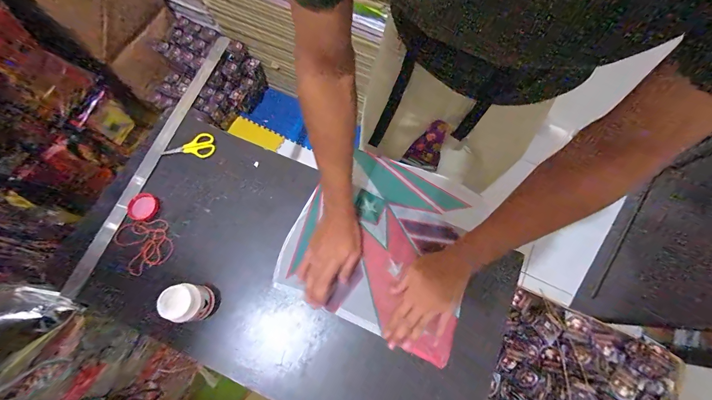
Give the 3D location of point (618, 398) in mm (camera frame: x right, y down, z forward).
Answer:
(613, 465, 719)

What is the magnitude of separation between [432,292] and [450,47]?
37.5 cm

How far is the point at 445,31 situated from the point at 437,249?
348mm

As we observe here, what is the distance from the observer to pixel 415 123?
0.63 meters

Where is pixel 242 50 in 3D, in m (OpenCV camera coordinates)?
(-0.492, -0.648, 1.335)

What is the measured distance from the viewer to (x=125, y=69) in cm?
132.1

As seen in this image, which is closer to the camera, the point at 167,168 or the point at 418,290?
the point at 418,290

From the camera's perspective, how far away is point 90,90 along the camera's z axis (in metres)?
1.12

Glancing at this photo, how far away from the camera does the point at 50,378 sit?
1.856 feet

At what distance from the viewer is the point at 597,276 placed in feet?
3.96

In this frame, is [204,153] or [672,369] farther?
[672,369]

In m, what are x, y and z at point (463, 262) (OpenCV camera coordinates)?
(0.185, 0.107, 0.529)

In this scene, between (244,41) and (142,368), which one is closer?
(142,368)

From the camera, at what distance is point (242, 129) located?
1467 millimetres

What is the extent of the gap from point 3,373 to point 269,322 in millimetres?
402

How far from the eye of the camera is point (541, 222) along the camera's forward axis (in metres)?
0.49

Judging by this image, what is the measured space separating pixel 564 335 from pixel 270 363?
0.73m

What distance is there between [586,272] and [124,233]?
5.130ft

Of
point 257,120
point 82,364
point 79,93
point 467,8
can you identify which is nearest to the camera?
point 467,8

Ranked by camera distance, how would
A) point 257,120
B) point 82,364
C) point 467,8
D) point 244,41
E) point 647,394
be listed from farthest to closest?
point 257,120 → point 244,41 → point 647,394 → point 82,364 → point 467,8

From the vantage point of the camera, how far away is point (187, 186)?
62.7 centimetres

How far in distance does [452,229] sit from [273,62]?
126.2cm

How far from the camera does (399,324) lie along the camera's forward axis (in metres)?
0.52
